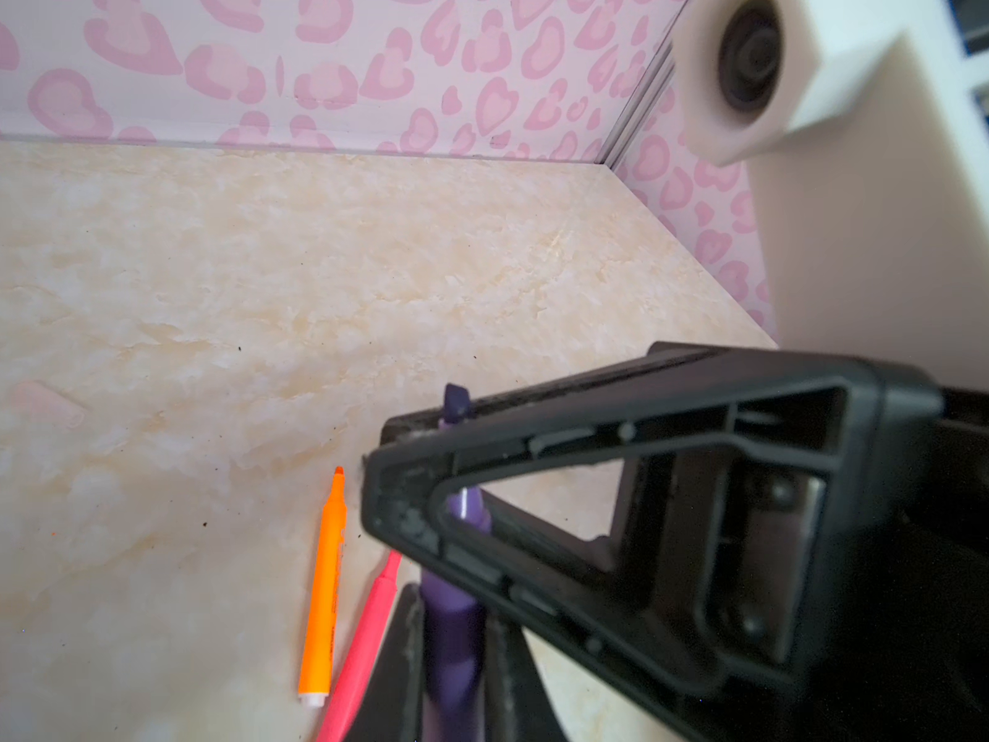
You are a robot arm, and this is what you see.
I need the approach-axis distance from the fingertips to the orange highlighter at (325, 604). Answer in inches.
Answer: 3.7 inches.
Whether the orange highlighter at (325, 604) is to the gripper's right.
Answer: No.
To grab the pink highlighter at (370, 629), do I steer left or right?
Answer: Left.
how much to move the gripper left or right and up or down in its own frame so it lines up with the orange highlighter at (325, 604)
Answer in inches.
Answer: 2.7 inches to the left; 5.0 inches down.
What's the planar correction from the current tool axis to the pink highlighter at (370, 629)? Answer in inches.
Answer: 1.7 inches to the left; 5.5 inches down.
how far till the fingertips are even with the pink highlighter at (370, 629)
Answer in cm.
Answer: 8.8 centimeters.
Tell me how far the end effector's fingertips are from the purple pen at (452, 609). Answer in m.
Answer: 0.014 meters.
